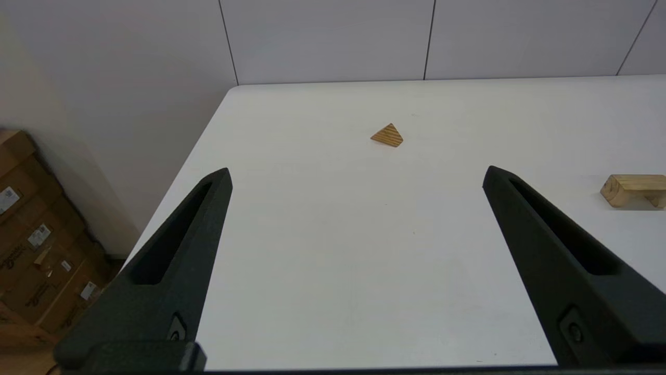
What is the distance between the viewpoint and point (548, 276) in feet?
0.284

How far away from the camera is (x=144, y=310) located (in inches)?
2.55

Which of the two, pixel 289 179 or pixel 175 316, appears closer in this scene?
pixel 175 316

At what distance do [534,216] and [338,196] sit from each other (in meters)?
0.350

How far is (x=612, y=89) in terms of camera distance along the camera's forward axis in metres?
0.662

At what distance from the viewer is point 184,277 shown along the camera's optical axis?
0.255ft

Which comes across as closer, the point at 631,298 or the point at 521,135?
the point at 631,298

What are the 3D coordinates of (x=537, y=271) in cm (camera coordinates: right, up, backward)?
(5.5, -2.2, -9.2)

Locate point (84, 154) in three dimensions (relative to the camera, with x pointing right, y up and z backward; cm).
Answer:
(-70.5, 10.4, -92.2)

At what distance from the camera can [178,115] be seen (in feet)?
2.573

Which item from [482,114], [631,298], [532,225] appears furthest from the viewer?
[482,114]

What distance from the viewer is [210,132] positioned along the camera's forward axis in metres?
0.572

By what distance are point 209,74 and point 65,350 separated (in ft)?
2.468

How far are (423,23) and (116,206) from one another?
1033 mm

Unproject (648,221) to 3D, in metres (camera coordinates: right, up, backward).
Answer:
(0.366, -0.035, -0.392)

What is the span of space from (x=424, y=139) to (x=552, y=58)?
387 mm

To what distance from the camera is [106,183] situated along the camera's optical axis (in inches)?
39.09

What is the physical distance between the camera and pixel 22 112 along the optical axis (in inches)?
33.09

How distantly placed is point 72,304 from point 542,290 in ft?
4.558

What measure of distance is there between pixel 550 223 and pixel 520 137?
51.0cm

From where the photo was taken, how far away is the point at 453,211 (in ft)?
1.357

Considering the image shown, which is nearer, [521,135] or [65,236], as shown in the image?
[521,135]

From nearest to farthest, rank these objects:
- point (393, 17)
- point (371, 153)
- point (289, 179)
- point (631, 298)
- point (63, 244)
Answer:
point (631, 298) → point (289, 179) → point (371, 153) → point (393, 17) → point (63, 244)
